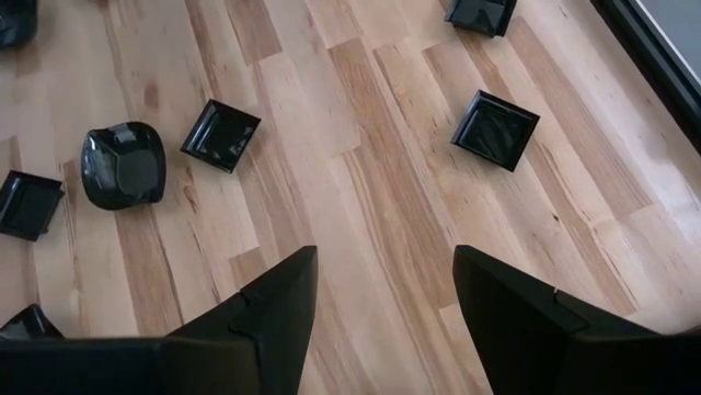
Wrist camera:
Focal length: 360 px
Query: Quick one: fingertip distance to the square plate @ (30, 192) (centimetres)? Format: JSON
Result: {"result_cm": 42.6}
Query: Quick one: fingertip distance to the glossy black mini plate @ (497, 125) (centimetres)? Format: JSON
Result: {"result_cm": 27.0}
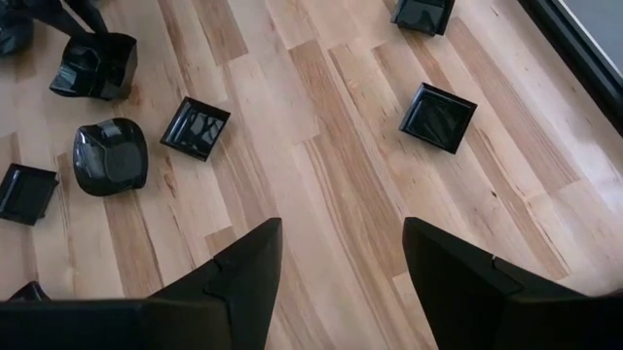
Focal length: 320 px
Query: Quick one: fingertip distance to the square plate @ (29, 183) (centimetres)? Format: JSON
Result: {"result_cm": 42.6}
Query: Quick one: fingertip distance to the glossy black mini plate @ (440, 113) (centimetres)? Format: JSON
Result: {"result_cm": 27.1}
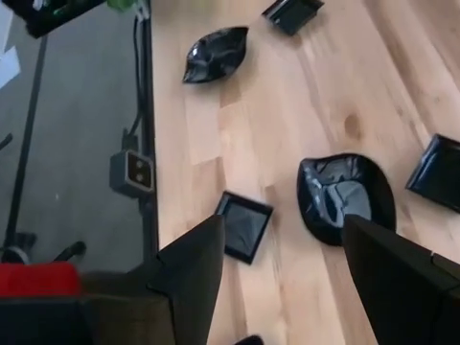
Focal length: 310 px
Query: Quick one: fingertip distance to the glossy black mini plate @ (289, 13) (centimetres)? Format: JSON
Result: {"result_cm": 38.4}
Query: Quick one: fingertip distance to the square plate @ (456, 176) (centimetres)? Format: JSON
Result: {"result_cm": 23.4}
